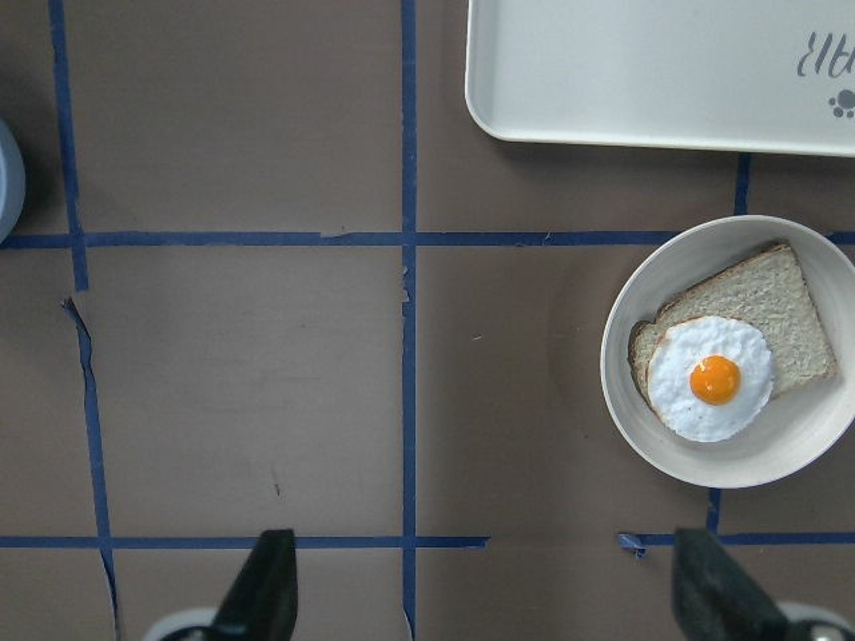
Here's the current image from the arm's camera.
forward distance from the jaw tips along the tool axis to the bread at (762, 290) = 11.4 in
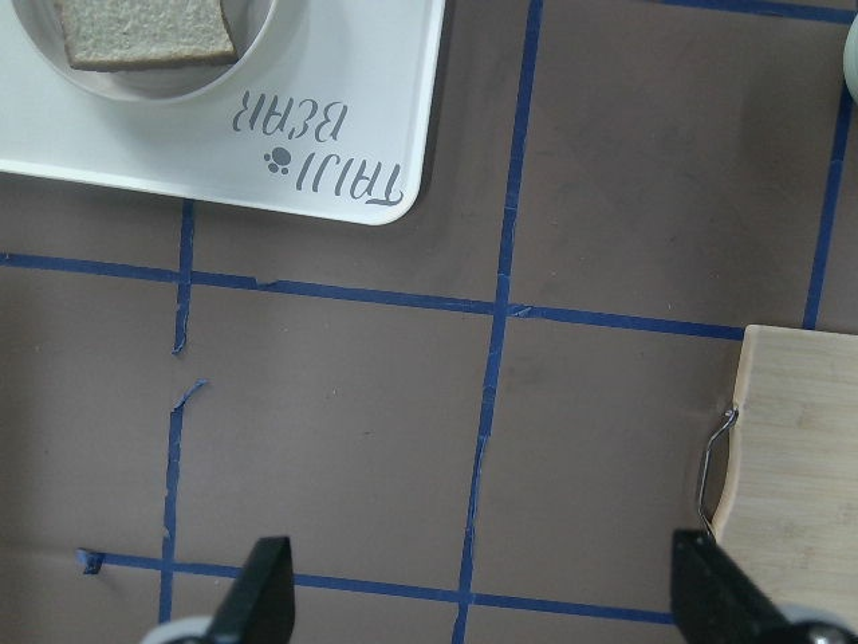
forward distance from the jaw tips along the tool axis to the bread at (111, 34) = 11.4 in
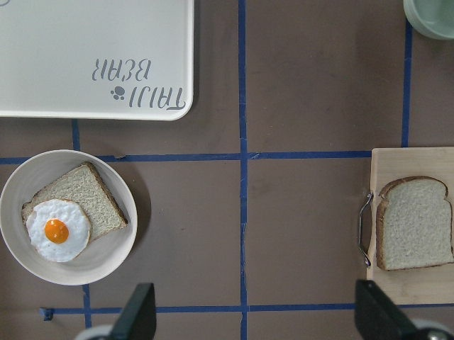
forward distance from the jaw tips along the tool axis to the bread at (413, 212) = 12.2 in
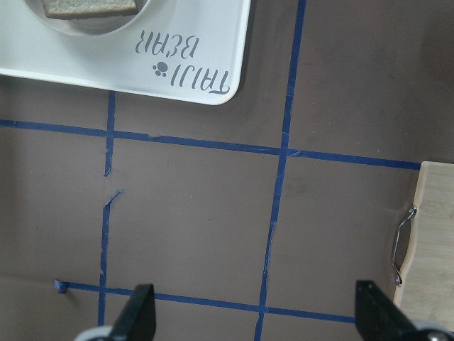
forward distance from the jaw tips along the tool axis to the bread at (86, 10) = 11.3 in
